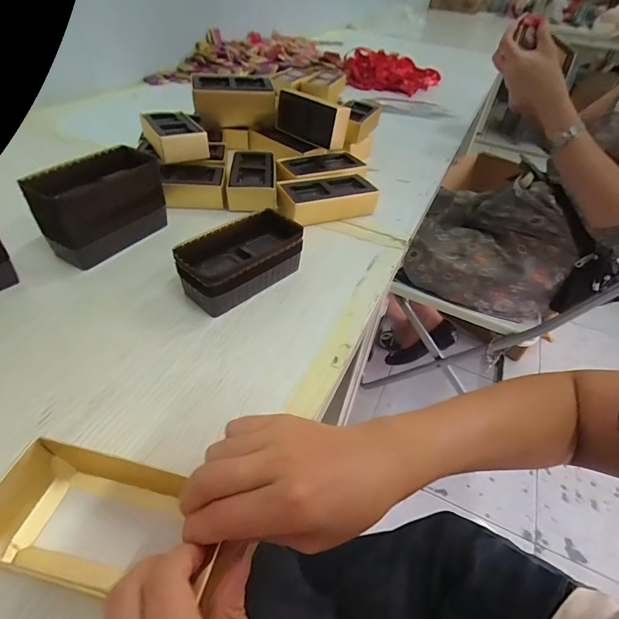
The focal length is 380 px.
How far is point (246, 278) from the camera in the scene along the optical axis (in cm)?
33.1

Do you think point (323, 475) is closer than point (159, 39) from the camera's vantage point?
Yes

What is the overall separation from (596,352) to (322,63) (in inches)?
53.01

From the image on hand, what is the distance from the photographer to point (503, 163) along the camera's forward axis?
142.5 centimetres

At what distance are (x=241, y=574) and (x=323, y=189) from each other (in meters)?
0.398

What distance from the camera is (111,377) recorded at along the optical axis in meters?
0.284

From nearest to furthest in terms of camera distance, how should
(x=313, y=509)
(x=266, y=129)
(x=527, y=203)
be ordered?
1. (x=313, y=509)
2. (x=266, y=129)
3. (x=527, y=203)

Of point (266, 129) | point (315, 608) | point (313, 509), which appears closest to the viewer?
point (313, 509)

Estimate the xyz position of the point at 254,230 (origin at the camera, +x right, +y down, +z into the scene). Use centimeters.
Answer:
(-5.4, -7.8, 37.3)

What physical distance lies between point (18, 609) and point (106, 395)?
122mm

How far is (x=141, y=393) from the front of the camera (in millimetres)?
277

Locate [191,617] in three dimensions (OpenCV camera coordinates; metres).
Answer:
(-0.045, 0.117, 0.144)

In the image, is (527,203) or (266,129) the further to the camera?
(527,203)

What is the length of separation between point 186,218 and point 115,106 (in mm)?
462

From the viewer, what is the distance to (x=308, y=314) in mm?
348

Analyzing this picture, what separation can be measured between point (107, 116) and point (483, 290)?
811 millimetres

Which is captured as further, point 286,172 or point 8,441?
point 286,172

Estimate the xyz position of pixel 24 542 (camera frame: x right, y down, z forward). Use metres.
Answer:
(-0.152, 0.124, 0.201)

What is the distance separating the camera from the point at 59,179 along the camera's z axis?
349 mm

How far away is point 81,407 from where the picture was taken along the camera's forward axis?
26.4 cm

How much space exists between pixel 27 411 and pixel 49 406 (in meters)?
0.014

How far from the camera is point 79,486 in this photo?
0.223m

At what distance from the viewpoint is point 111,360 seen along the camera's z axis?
0.294 metres
